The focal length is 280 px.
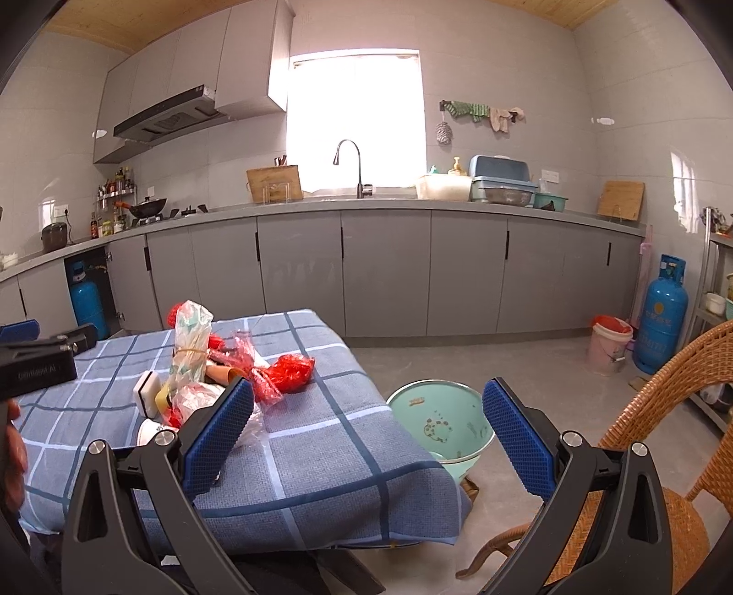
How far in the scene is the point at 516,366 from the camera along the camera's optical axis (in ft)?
4.17

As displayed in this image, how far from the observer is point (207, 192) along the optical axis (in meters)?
1.76

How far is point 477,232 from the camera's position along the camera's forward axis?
128.6 cm

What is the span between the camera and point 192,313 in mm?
359

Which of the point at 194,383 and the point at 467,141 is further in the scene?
the point at 467,141

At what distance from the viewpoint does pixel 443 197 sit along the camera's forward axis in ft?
4.13

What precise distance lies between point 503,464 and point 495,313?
0.88 meters

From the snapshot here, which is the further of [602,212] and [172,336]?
[602,212]

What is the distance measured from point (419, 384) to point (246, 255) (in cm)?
114.5

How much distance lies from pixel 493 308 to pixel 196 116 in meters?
2.36

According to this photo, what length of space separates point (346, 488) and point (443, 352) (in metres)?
1.28

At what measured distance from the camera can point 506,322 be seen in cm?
143.9

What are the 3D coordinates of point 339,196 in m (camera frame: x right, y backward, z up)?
(-0.182, -1.764, 0.686)

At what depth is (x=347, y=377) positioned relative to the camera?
17.34 inches

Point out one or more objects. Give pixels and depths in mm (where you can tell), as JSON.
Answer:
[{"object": "mint green basin", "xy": [439, 424], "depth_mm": 608}, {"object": "wicker chair", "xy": [664, 411]}, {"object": "red plastic wad", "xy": [290, 373], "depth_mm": 404}]

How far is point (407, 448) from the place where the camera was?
29.6 centimetres

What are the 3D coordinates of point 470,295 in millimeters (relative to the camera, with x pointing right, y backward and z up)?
(531, -1394, 25)

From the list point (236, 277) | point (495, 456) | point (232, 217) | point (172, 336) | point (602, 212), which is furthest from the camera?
point (602, 212)
